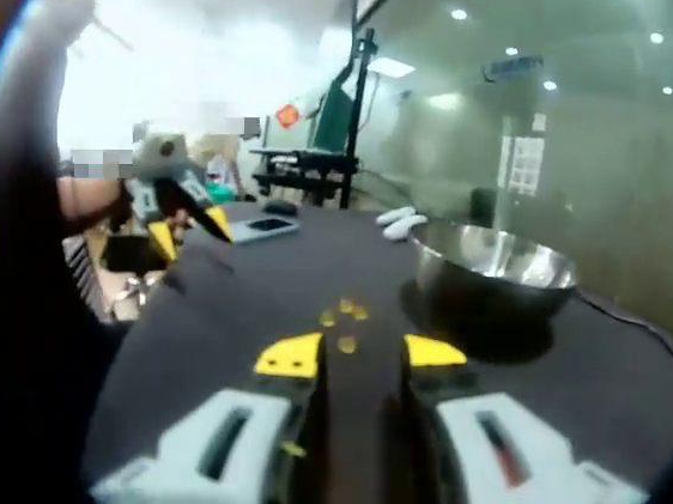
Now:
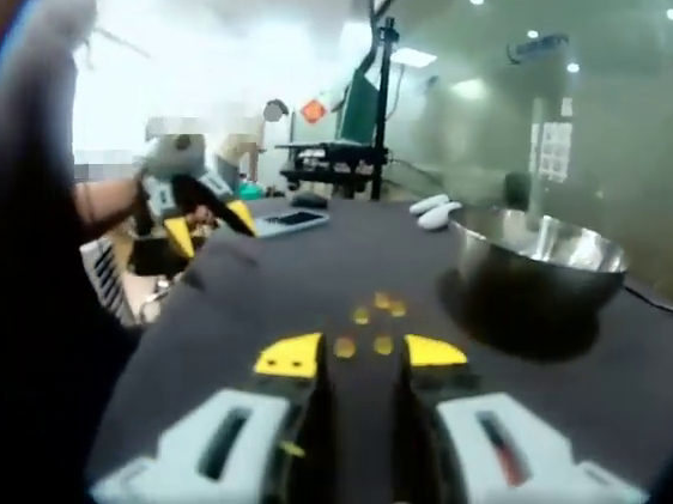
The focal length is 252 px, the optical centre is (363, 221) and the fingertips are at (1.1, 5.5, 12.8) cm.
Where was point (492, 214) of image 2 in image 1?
[451, 230]
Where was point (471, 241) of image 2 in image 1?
[428, 256]
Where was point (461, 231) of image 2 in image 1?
[419, 247]
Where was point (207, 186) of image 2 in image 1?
[189, 192]
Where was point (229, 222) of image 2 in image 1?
[208, 227]
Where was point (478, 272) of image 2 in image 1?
[435, 284]
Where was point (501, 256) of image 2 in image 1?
[455, 272]
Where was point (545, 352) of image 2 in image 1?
[501, 356]
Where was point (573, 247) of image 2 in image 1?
[526, 263]
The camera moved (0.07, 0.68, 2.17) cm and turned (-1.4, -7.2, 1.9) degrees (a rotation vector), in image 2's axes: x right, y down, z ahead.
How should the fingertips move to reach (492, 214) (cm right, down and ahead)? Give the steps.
In image 1: (451, 230)
Lens distortion: small
Without the rotation = (451, 230) rotated by (1.4, 7.2, -1.9) degrees = (488, 221)
Disparity in y = 221 - 214 = 7 px, too small to triangulate
Estimated depth: about 28.3 cm
Right of the camera: about 16.0 cm
Down from the camera: about -0.8 cm
From the fingertips = (right, down, depth) - fingertips = (16.0, -0.8, 28.3) - (1.1, 5.5, 12.8) = (14.9, -6.3, 15.5) cm
Would the fingertips close on that exact spot? no
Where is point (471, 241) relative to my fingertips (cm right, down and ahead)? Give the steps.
In image 1: (428, 256)
Lens distortion: small
Without the rotation = (428, 256) rotated by (1.4, 7.2, -1.9) degrees = (464, 248)
Disparity in x = 464 - 471 = -7 px, too small to triangulate
Estimated depth: about 17.6 cm
Right of the camera: about 8.1 cm
Down from the camera: about 1.5 cm
From the fingertips = (right, down, depth) - fingertips = (8.1, 1.5, 17.6) - (1.1, 5.5, 12.8) = (7.0, -4.0, 4.8) cm
Would the fingertips close on that exact spot? no
